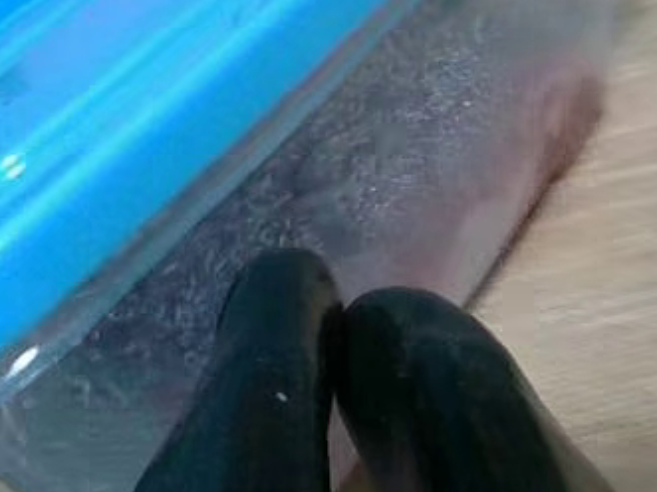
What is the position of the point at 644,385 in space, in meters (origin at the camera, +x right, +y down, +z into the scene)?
(0.049, 0.022, 0.129)

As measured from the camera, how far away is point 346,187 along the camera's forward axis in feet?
0.427

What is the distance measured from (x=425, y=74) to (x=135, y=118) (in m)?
0.061

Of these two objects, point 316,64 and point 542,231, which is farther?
point 542,231

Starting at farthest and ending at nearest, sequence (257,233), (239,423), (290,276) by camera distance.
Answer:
(257,233)
(290,276)
(239,423)

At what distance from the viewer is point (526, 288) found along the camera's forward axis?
0.153 meters

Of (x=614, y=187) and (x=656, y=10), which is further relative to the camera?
(x=656, y=10)

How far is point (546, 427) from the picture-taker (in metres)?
0.069

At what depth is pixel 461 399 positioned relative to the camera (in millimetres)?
69

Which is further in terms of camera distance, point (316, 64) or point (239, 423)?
point (316, 64)

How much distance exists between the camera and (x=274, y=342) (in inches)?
3.08

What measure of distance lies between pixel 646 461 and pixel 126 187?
96 mm

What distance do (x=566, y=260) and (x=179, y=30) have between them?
86 millimetres

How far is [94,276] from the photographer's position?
85 millimetres

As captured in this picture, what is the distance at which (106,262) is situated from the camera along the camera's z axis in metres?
0.085

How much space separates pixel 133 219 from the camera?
0.280 feet

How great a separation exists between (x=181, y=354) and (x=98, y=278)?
0.031m

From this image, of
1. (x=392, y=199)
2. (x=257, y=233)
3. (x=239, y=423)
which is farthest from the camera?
(x=392, y=199)

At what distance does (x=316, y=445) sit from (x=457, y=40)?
9.0 cm

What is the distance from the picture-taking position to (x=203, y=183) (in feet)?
0.304

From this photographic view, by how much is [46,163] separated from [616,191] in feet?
0.375

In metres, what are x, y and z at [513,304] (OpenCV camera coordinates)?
(0.034, 0.011, 0.152)

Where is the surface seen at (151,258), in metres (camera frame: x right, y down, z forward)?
(-0.021, 0.001, 0.096)
